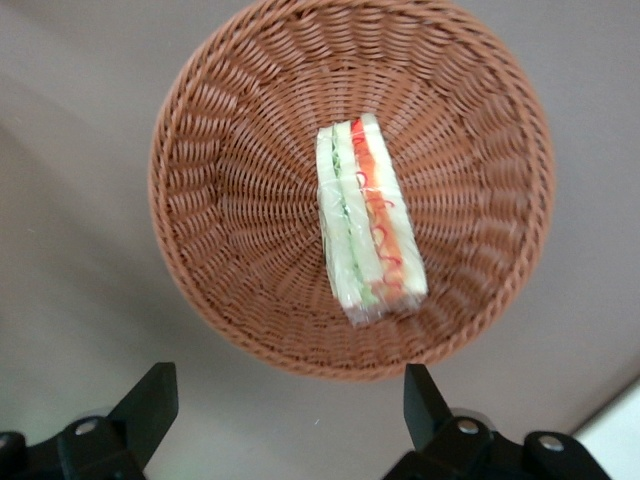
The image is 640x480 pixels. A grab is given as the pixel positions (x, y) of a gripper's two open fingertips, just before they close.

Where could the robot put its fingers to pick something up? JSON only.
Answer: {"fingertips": [[314, 268], [426, 232]]}

